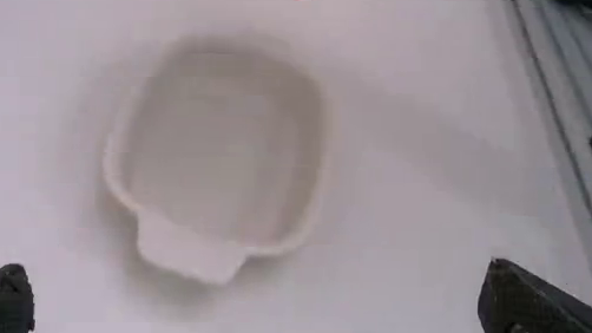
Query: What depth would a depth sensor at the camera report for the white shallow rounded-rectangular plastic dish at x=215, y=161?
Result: About 13.9in.
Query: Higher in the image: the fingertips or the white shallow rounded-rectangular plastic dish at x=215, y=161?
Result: The white shallow rounded-rectangular plastic dish at x=215, y=161 is higher in the image.
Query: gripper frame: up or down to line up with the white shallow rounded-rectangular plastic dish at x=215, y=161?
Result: It's down.
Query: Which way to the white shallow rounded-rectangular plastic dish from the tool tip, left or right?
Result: My answer: left.
